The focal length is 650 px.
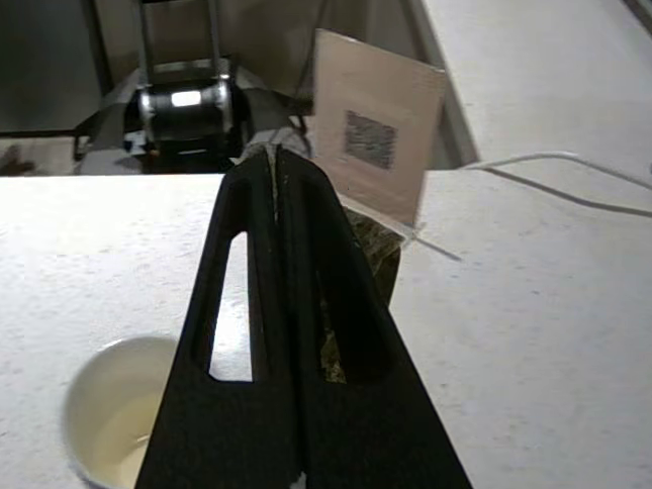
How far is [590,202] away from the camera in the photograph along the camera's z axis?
587 mm

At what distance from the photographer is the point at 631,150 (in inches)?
25.09

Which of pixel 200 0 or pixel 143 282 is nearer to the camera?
pixel 143 282

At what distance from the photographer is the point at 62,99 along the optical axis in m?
1.672

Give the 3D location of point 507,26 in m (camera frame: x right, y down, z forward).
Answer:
(0.208, -0.254, 0.781)

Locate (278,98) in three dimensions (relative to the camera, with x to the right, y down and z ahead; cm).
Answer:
(-13.1, -39.6, 174.6)

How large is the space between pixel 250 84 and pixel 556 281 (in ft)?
4.439

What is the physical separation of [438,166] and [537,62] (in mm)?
153

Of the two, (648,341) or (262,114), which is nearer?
(648,341)

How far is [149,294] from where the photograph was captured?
50.1cm

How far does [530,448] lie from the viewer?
436 millimetres

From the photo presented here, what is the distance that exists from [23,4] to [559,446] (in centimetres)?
150.2

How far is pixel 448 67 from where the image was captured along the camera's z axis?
72.8 cm

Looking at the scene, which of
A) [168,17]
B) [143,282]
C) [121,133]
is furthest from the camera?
[121,133]

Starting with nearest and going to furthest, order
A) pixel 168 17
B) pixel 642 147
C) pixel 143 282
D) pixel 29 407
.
pixel 29 407 → pixel 143 282 → pixel 642 147 → pixel 168 17

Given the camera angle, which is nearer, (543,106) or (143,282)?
(143,282)

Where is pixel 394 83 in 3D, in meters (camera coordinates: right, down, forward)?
(0.046, -0.113, 0.459)

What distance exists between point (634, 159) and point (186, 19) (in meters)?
0.954

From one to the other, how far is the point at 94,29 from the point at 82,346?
128.2 centimetres

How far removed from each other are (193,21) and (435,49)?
0.705 metres

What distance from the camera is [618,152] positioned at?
635 mm

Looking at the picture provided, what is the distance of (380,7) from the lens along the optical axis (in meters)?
1.364

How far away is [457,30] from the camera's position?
0.779 meters
